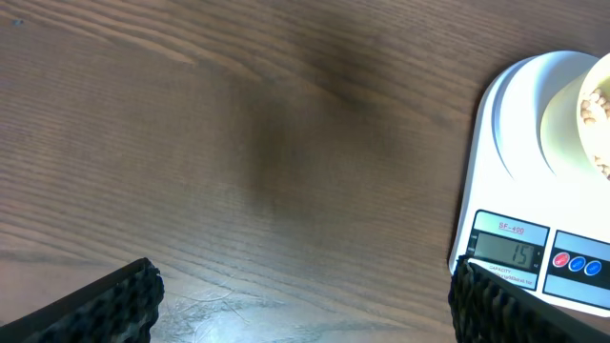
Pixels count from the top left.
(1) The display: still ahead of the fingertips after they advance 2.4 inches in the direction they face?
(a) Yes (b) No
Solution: (a) Yes
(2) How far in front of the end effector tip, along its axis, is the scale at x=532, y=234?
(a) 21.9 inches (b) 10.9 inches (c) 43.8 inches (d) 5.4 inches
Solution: (d) 5.4 inches
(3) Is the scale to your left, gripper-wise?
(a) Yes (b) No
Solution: (b) No
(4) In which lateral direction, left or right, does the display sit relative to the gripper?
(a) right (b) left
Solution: (a) right
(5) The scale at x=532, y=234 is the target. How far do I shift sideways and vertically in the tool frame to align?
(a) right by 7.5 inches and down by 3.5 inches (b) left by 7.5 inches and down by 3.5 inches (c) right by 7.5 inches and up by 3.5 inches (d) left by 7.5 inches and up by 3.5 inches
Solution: (a) right by 7.5 inches and down by 3.5 inches
